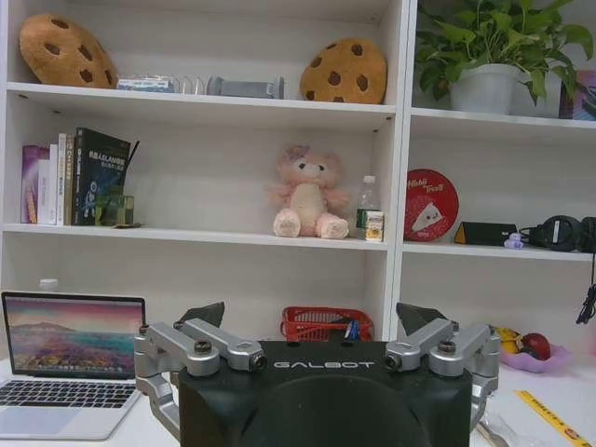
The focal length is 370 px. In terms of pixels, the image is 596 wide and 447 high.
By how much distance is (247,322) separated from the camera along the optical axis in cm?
116.2

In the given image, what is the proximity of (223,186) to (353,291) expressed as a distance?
1.742ft

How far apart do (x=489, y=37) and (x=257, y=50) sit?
0.648 meters

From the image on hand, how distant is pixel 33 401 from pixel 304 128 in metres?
0.926

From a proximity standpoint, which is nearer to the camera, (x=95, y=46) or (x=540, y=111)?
(x=95, y=46)

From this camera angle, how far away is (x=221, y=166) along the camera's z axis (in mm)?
1143

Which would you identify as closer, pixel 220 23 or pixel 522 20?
pixel 522 20

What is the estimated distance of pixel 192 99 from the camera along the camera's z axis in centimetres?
89.4

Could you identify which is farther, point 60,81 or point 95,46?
point 95,46

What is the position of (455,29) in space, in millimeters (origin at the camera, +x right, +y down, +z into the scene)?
(400, -487, 892)

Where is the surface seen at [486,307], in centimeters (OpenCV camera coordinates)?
(63.1, 26.8, 118.6)

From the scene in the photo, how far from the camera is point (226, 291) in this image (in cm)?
115.8

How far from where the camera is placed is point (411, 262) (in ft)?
3.852

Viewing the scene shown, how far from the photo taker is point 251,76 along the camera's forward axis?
1.132m

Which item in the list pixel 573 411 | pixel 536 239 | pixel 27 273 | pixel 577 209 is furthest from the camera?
pixel 577 209

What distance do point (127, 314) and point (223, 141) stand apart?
1.959 feet

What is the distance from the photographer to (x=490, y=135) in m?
1.072

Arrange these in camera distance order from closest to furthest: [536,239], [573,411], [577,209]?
[573,411], [536,239], [577,209]

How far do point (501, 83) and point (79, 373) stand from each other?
1.247 meters

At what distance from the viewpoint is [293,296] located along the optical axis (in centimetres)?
116.5

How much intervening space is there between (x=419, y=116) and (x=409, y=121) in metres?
0.040

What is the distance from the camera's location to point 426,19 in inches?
41.29

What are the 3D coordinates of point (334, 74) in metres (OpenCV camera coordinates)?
(0.116, -0.429, 1.030)
